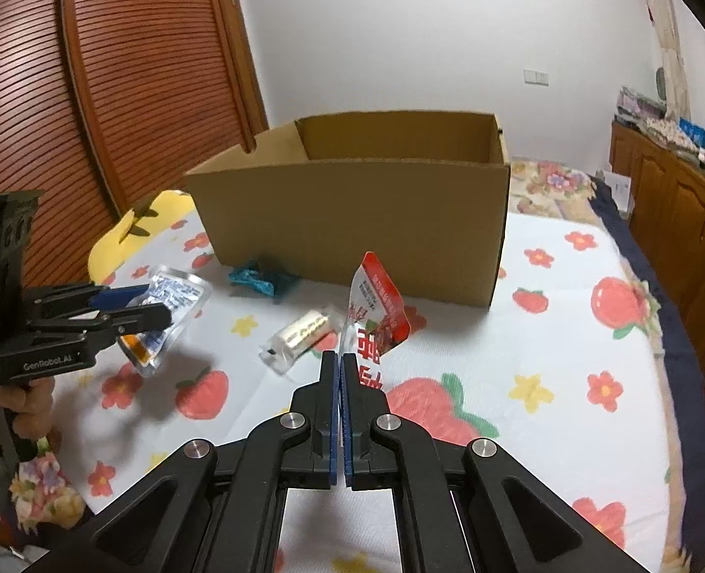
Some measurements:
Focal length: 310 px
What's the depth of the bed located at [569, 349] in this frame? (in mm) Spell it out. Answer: one hundred ninety-one millimetres
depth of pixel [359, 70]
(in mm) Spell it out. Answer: one thousand six hundred seventy-two millimetres
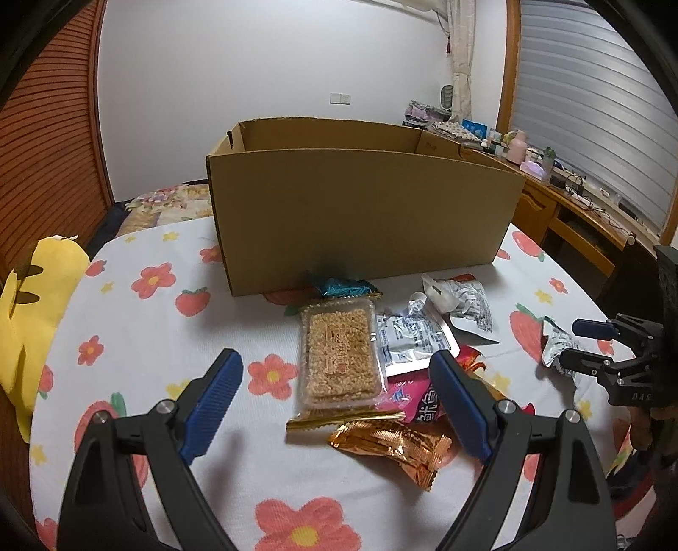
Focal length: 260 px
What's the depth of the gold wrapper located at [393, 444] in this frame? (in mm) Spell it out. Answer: one hundred fifteen millimetres
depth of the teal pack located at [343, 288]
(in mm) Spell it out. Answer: two hundred one millimetres
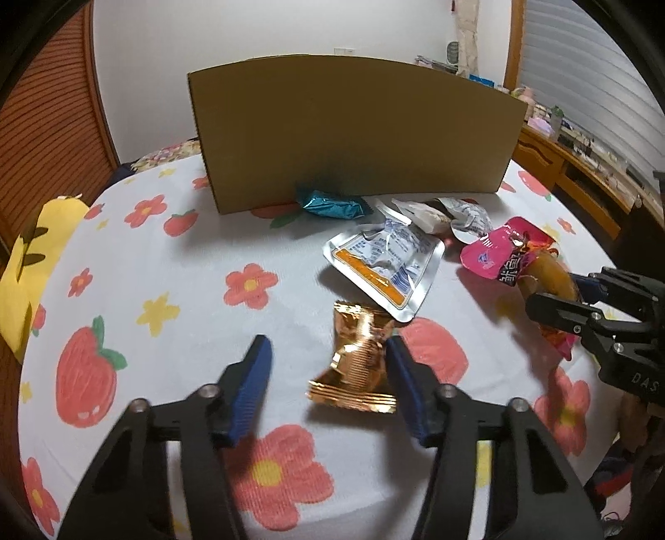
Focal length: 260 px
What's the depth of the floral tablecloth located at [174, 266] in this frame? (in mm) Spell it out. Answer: one hundred sixty millimetres
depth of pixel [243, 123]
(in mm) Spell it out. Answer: one hundred forty-four millimetres
